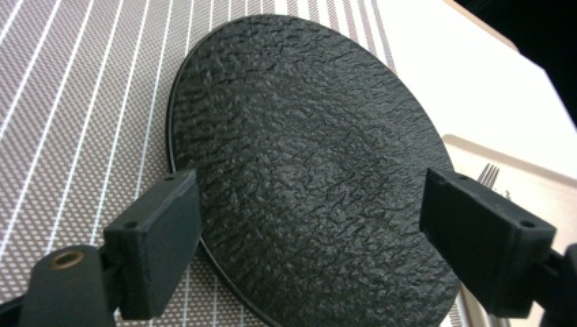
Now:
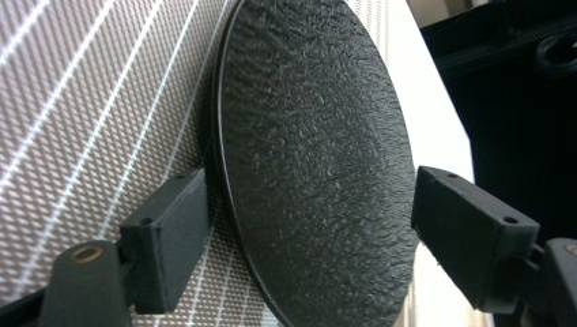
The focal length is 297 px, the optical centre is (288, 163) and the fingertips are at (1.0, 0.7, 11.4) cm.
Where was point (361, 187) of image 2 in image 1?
[377, 179]
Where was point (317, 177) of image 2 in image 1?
[316, 189]
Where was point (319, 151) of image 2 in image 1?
[312, 164]
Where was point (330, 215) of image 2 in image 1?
[341, 220]
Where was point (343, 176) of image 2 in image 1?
[350, 176]
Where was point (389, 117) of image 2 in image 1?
[393, 98]
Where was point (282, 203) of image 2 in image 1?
[276, 226]
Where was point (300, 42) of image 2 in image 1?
[259, 76]
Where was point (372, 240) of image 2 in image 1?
[405, 229]
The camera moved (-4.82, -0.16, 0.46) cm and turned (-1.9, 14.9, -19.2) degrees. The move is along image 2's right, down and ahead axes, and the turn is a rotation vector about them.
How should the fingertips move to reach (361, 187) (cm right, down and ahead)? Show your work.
Match in image 1: (377, 179)
Lens distortion: small
Without the rotation = (377, 179) rotated by (1.9, -14.9, 19.2) degrees = (290, 183)
Disparity in x = 290 - 361 = -71 px
Pixels from centre = 290 - 288 = 2 px
Depth = (focal length × move right - pixels from centre × move ahead) / disparity = (297 × (-4.82) - 2 × 0.46) / (-71) = (-1431.54 - 0.92) / (-71) = -1432.46 / (-71) = 20.2 cm
Right of the camera = (x - centre x) × depth / focal length = (361 - 288) × 20.2 / 297 = 5.0 cm
Down from the camera = (y - centre y) × depth / focal length = (187 - 163) × 20.2 / 297 = 1.6 cm
Offset = (right, down, depth) - fingertips = (5.0, 1.6, 20.2) - (1.0, 0.7, 11.4) = (4.0, 0.9, 8.8) cm
Would closing now pinch that exact spot? no
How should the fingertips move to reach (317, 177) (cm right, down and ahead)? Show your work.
Match in image 1: (316, 189)
Lens distortion: small
Without the rotation = (316, 189) rotated by (1.9, -14.9, 19.2) degrees = (231, 174)
Disparity in x = 231 - 317 = -86 px
Pixels from centre = 231 - 288 = -57 px
Depth = (focal length × move right - pixels from centre × move ahead) / disparity = (297 × (-4.82) - (-57) × 0.46) / (-86) = (-1431.54 - (-26.22)) / (-86) = -1405.32 / (-86) = 16.3 cm
Right of the camera = (x - centre x) × depth / focal length = (317 - 288) × 16.3 / 297 = 1.6 cm
Down from the camera = (y - centre y) × depth / focal length = (177 - 163) × 16.3 / 297 = 0.8 cm
Offset = (right, down, depth) - fingertips = (1.6, 0.8, 16.3) - (1.0, 0.7, 11.4) = (0.6, 0.1, 4.9) cm
Would closing now pinch that exact spot? no
